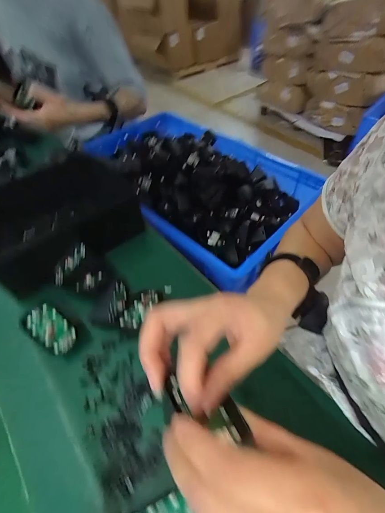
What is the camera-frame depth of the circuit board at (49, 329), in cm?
33.4
